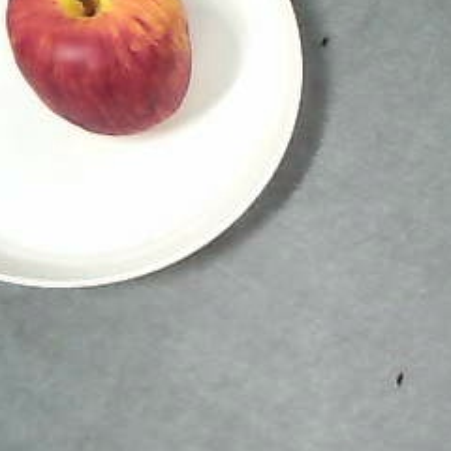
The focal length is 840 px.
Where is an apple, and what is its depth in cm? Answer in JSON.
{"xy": [94, 15], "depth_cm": 32.3}
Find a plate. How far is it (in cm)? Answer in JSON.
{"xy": [25, 198], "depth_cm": 37.8}
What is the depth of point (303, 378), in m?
0.375
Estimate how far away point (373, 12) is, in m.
0.407
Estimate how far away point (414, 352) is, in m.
0.379
